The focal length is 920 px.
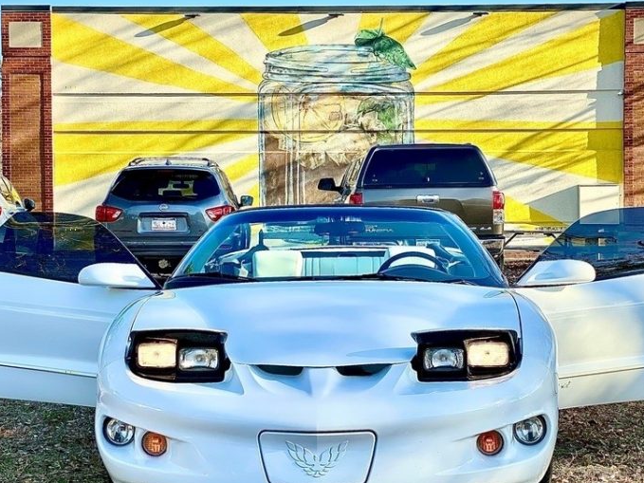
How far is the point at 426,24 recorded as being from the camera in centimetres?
2146

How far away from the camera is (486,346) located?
131 inches

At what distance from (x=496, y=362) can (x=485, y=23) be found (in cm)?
1917

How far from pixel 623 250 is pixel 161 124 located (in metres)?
17.7

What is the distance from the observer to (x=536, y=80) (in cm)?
2134

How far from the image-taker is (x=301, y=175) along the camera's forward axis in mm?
21563

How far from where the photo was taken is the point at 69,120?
2149 cm

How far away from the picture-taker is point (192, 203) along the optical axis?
37.8 ft

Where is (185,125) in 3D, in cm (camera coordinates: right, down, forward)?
(-320, -271, 2146)

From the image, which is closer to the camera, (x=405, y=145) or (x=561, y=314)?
(x=561, y=314)

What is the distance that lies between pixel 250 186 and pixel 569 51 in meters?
8.08

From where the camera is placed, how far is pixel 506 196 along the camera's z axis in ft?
70.4

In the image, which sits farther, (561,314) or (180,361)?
(561,314)

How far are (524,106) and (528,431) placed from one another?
61.9ft

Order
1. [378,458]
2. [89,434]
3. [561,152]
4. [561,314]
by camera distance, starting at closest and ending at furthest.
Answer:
[378,458] < [561,314] < [89,434] < [561,152]

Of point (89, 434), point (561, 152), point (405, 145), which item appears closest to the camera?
point (89, 434)

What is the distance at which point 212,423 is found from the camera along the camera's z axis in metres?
3.14

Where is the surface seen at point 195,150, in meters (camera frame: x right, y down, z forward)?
(-2.95, -2.13, 21.41)

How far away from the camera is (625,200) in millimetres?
21381

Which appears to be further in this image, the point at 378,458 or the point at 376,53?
the point at 376,53

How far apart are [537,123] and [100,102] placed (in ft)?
33.6

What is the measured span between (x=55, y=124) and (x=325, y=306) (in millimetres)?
19182

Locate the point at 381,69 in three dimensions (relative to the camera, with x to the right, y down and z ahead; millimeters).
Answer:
(1409, -4046, 21535)
